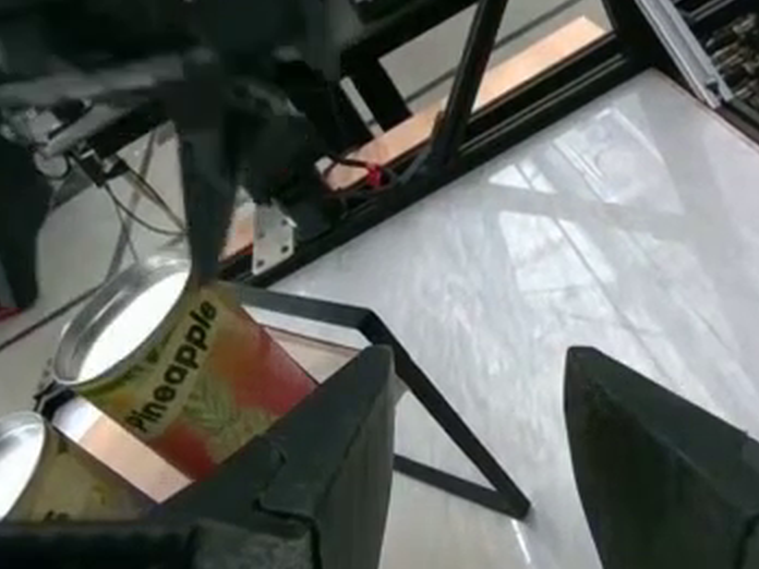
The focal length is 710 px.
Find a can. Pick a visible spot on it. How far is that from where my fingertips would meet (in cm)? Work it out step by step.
Where the fingertips would meet: pixel (481, 376), depth ≈ 11.0 cm
Can: pixel (171, 356), depth ≈ 25.2 cm
Ahead = object depth - fingertip depth = 25.2 - 11.0 = 14.2 cm
Right of the fingertips ≈ -9.8 cm
Down from the fingertips ≈ 1.8 cm
Straight-line distance = √(ahead² + right² + down²) = √(14.2² + (-9.8)² + 1.8²) = 17.3 cm
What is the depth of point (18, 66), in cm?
25.1
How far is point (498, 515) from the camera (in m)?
0.413
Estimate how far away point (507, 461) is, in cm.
43.6
